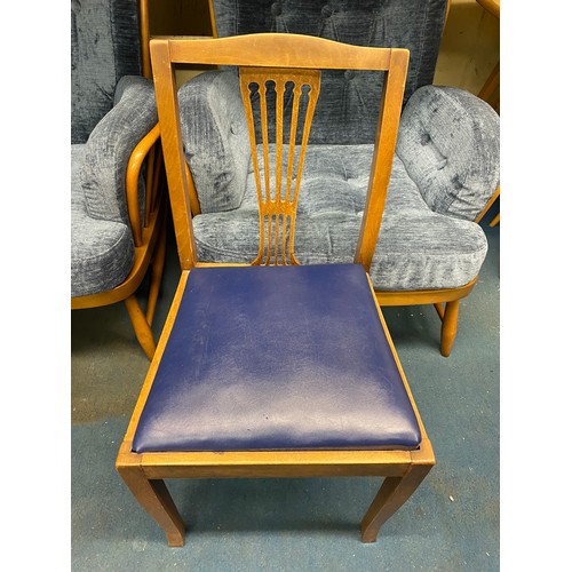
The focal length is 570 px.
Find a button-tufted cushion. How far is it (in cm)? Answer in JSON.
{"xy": [340, 221], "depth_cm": 116.0}
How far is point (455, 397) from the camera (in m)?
1.267
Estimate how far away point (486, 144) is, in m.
1.099
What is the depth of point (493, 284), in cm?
157.1
